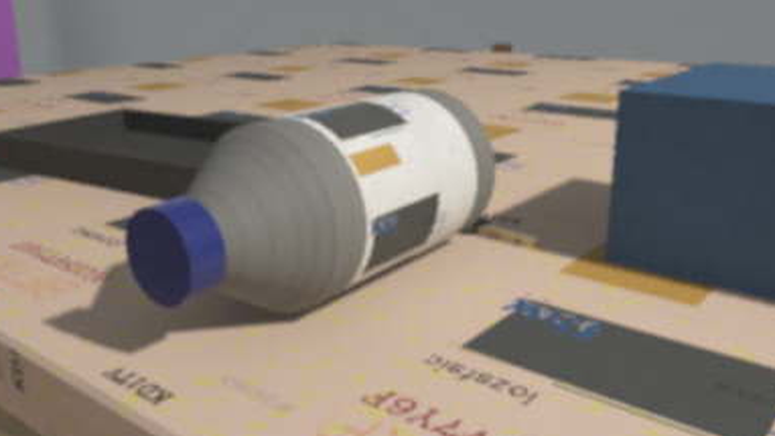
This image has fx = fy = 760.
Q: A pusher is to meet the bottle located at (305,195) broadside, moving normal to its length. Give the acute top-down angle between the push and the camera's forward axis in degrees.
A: 54°
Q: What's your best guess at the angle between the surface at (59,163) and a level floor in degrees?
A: 90°
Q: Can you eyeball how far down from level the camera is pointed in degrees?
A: 18°
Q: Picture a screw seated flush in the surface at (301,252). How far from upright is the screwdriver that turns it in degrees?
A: 85°
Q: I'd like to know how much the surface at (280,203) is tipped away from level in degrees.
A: 64°
